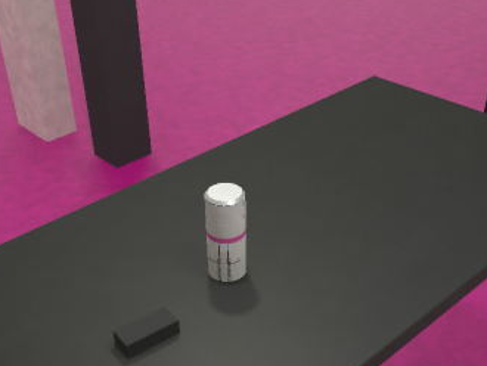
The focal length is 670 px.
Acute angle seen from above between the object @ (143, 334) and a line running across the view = 38 deg
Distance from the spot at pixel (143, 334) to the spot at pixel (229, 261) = 16.1 centimetres
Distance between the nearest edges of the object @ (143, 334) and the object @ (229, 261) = 9.7 centimetres
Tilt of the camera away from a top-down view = 59 deg
